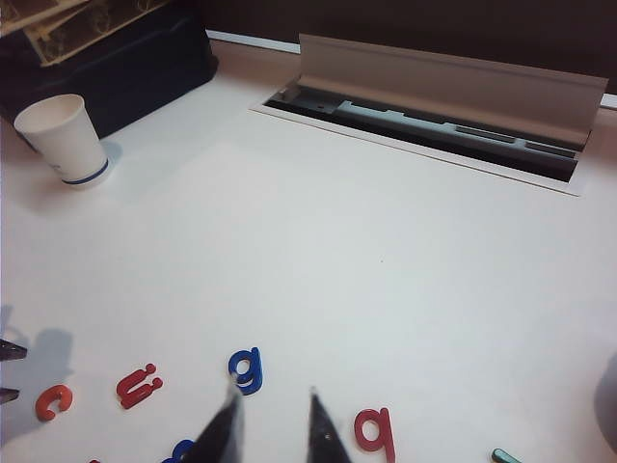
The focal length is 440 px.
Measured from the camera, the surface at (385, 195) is 43 cm away.
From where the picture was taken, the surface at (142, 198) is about 47 cm away.
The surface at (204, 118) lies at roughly 58 cm from the camera.
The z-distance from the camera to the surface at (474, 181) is 42 cm.
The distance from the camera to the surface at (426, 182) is 43 cm.
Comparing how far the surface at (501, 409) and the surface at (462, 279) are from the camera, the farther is the surface at (462, 279).
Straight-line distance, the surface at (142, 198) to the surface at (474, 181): 34 cm.
